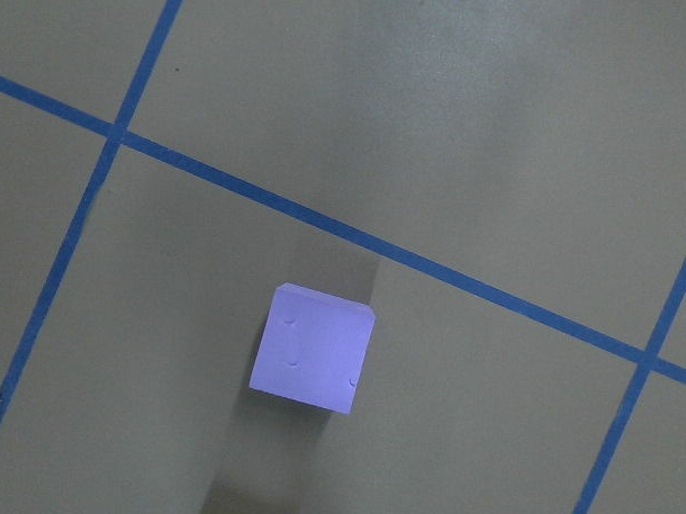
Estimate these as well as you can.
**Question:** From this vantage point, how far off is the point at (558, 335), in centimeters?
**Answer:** Approximately 37.5 cm.

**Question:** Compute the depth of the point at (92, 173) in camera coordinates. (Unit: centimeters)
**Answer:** 36.4 cm or so.

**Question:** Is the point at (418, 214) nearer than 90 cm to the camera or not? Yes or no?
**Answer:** yes

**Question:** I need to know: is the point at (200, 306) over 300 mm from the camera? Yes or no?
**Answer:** yes

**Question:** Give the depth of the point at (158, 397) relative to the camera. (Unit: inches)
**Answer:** Looks like 14.5 in.

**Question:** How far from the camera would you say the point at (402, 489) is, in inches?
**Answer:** Roughly 14.7 in from the viewpoint.

